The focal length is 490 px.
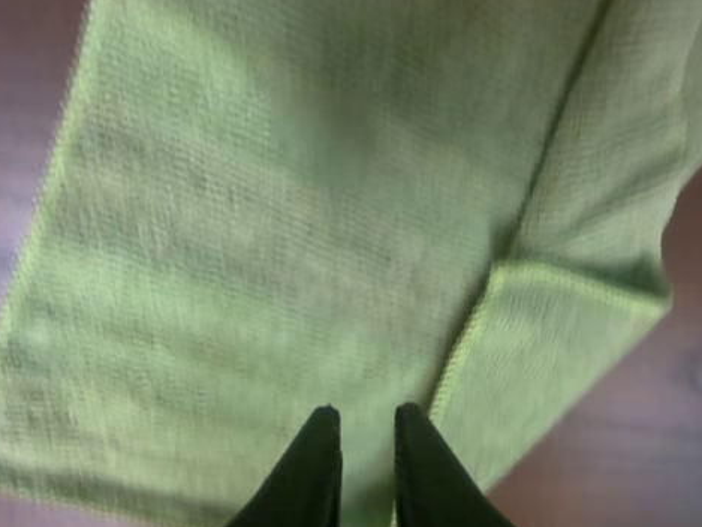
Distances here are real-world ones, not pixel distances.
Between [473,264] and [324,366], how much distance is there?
0.224ft

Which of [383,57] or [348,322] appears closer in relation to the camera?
[383,57]

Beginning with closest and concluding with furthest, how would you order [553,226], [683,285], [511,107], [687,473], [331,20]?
1. [331,20]
2. [511,107]
3. [553,226]
4. [683,285]
5. [687,473]

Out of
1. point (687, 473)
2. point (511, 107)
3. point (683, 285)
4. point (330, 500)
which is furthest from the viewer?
point (687, 473)

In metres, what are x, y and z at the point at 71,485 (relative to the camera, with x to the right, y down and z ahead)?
(-0.105, 0.084, 0.184)

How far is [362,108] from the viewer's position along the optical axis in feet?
0.504

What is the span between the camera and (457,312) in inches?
7.42

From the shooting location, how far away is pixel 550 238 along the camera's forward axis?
186 mm

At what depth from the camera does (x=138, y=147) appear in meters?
0.146

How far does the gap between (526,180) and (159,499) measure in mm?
188

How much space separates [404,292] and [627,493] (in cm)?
18.6

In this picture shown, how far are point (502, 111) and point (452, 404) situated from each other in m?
0.119

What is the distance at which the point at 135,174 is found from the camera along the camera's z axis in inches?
5.84

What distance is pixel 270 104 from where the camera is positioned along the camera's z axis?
148 mm

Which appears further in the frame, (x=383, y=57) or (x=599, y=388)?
(x=599, y=388)

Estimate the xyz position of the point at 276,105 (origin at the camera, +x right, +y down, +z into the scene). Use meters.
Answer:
(-0.023, -0.048, 0.149)

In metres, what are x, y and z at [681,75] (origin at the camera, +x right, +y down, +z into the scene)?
(0.120, -0.068, 0.171)

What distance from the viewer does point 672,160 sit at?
0.184 meters

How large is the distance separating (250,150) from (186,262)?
0.140 feet

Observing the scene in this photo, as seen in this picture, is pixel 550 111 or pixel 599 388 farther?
pixel 599 388

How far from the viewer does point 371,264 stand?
17.4cm

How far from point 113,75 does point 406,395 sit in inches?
5.98

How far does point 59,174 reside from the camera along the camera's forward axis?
0.474ft
